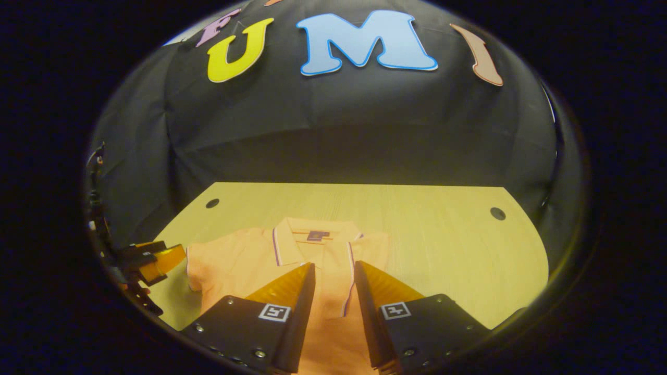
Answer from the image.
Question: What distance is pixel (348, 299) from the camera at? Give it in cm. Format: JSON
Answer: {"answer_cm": 17}

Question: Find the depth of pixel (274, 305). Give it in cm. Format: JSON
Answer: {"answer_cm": 7}

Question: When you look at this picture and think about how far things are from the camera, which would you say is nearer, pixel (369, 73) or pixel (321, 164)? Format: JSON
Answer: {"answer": "pixel (369, 73)"}

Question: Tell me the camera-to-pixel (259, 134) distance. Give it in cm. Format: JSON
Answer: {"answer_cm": 44}

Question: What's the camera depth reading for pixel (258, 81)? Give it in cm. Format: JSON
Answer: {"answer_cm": 35}

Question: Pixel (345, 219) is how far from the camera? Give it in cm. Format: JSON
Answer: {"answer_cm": 33}

